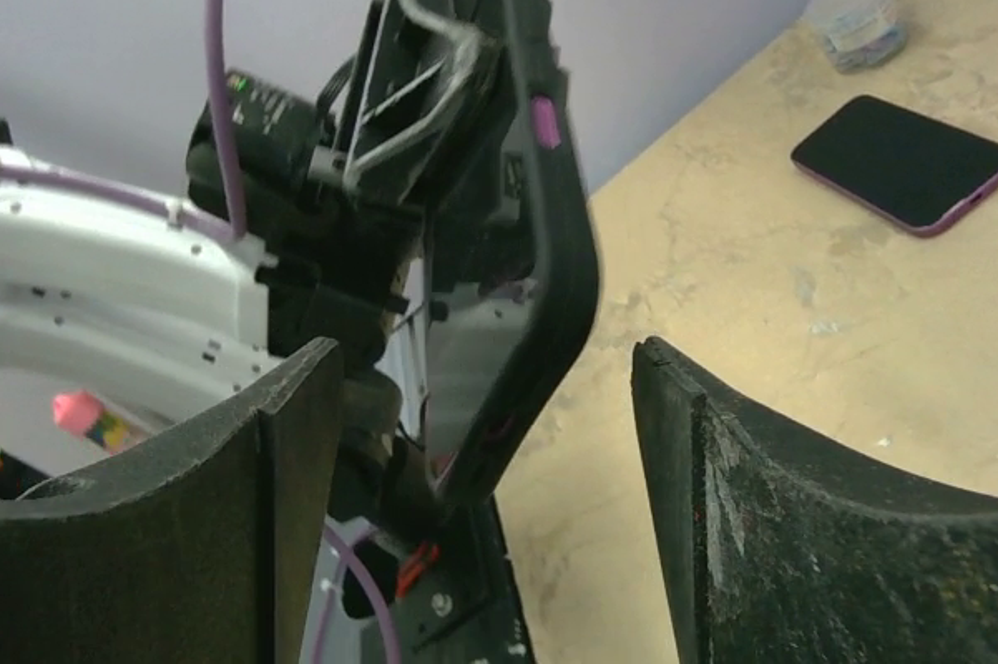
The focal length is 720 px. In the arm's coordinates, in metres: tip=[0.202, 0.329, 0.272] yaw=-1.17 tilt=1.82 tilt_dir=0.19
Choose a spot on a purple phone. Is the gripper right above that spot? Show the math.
Purple phone: pixel (914, 166)
Where the gripper would land: (487, 350)
Gap right in the picture ≈ 0.147 m
Gap up in the picture ≈ 0.296 m
Picture right, in the arm's axes = (cos(yaw), sin(yaw)) = (cos(-1.17), sin(-1.17)) = (0.390, -0.921)
Picture up, in the arm's axes = (-sin(yaw), cos(yaw)) = (0.921, 0.390)
Move = gap right × picture right + gap up × picture up = 0.147 × (0.390, -0.921) + 0.296 × (0.921, 0.390) = (0.330, -0.020) m
Goal = tip + move = (0.202, 0.329) + (0.330, -0.020) = (0.532, 0.309) m
Length of the move = √(0.330² + (-0.020)²) = 0.331 m
Lined up (within 0.02 m)? 0.331 ≥ 0.02, so no
